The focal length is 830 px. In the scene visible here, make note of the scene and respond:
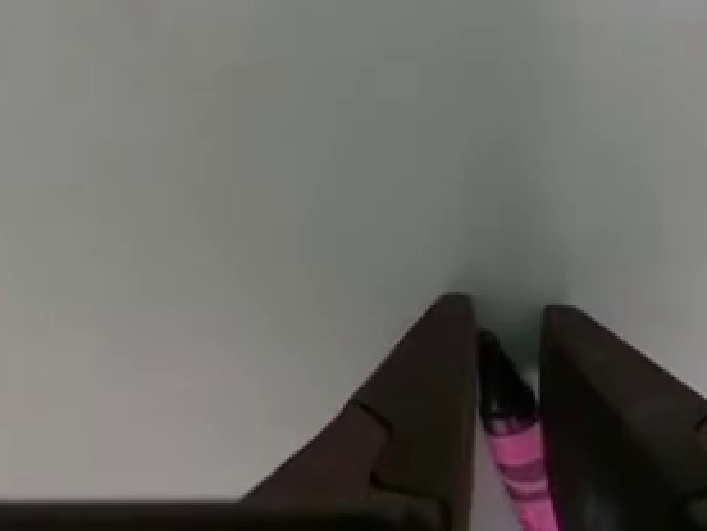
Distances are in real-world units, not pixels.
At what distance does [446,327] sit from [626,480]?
0.026m

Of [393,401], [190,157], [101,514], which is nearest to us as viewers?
[101,514]

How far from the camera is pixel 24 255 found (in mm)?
103

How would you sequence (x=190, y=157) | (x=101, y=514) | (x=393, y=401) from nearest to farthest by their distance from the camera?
(x=101, y=514) → (x=393, y=401) → (x=190, y=157)

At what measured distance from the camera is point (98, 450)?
114 millimetres

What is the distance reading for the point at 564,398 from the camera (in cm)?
8.7

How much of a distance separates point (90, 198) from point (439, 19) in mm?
46

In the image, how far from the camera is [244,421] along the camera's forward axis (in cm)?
11.2

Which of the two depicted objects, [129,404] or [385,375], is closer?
[385,375]

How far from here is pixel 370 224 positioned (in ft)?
0.329

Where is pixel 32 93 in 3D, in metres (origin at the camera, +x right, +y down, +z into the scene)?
(-0.036, -0.019, 0.094)

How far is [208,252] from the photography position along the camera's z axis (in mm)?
103

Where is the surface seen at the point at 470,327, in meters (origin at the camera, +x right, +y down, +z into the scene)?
(0.013, 0.007, 0.094)

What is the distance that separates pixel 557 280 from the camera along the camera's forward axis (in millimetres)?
101

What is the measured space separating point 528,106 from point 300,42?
2.7cm

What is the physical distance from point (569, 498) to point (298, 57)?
0.056 meters

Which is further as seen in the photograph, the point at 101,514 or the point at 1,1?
the point at 1,1

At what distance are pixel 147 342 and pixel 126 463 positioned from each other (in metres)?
0.018

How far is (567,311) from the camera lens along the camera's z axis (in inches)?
3.82

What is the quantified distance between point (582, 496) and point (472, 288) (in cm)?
2.9

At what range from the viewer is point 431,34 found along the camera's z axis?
0.297 ft

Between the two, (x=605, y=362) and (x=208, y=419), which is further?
(x=208, y=419)

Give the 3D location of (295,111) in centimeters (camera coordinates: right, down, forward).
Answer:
(-0.6, -1.8, 9.5)
